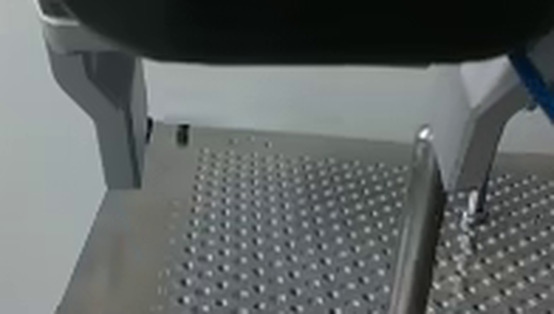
Input: The upright post at (414, 272) — depth?
A) 9.9in B) 19.8in
Output: A
Input: depth of the point at (366, 292)
A) 18.9in B) 111.2in C) 34.2in D) 61.6in
Output: A
Input: Figure out the depth difference between the point at (360, 125) and the closer point at (128, 275)
A) 29.2in B) 6.8in C) 3.3in D) 14.1in
Output: A
Input: Tell me which of the point at (515, 140) and the point at (408, 148) sits nearer to the lens.
A) the point at (408, 148) B) the point at (515, 140)
Output: A
Input: Please tell me the depth of the point at (83, 258) as seen from the camera.
A) 10.5in B) 19.0in
Output: B
